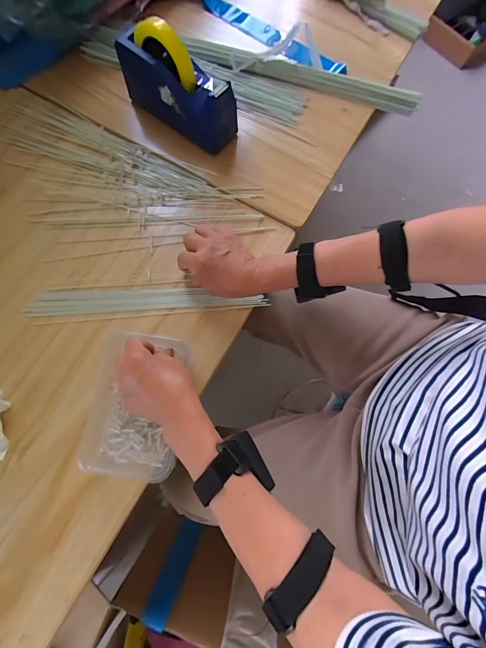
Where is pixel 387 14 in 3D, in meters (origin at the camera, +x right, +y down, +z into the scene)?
(0.290, -0.620, 0.610)

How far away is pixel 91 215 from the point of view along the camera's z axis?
0.513m

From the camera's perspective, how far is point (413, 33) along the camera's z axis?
600 mm

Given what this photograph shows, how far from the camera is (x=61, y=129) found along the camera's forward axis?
1.795 feet

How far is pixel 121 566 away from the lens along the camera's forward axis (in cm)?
80.3

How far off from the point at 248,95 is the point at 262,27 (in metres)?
0.188

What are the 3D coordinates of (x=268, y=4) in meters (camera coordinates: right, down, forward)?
(0.055, -0.690, 0.658)

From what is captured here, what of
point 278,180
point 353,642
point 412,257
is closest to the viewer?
point 353,642

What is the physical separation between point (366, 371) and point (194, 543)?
511mm

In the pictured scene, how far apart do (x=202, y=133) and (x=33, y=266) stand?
0.358 metres

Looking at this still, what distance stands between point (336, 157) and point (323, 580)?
59.3 centimetres

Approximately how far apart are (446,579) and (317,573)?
102mm

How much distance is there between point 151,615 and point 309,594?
43.2 centimetres

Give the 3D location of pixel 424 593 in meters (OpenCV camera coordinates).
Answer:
(0.133, 0.198, 0.228)

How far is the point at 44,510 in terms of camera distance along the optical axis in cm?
40.8

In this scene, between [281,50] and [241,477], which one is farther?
[281,50]

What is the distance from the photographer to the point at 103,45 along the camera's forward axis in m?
0.578

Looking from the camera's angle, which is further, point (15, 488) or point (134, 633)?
point (134, 633)

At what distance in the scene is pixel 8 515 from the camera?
1.324ft

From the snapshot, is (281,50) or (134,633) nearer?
(281,50)

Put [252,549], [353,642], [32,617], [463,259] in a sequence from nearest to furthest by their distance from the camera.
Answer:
[353,642] → [252,549] → [463,259] → [32,617]

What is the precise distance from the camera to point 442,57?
3.636 ft

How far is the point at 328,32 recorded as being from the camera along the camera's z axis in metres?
0.639
